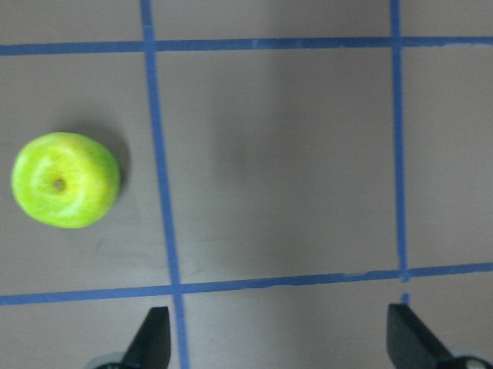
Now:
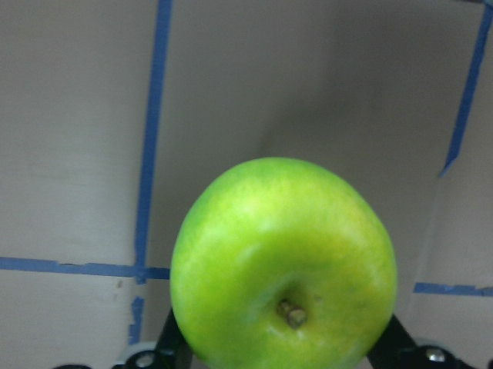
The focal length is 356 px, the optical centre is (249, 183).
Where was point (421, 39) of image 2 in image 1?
out of view
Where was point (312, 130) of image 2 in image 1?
out of view
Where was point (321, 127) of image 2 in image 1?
out of view
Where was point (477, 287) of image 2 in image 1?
out of view
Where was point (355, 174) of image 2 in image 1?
out of view
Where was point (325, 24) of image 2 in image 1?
out of view
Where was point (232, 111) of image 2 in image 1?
out of view
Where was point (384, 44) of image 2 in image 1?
out of view
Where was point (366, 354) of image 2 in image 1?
on the gripper
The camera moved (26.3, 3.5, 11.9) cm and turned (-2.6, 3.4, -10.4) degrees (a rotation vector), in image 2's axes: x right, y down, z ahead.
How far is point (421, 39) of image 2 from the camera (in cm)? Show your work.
Same point in image 1: out of view, so can't triangulate
Depth by eye ~ 27.0 cm
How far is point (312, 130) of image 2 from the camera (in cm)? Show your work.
Same point in image 1: out of view, so can't triangulate
Depth by eye ~ 27.3 cm
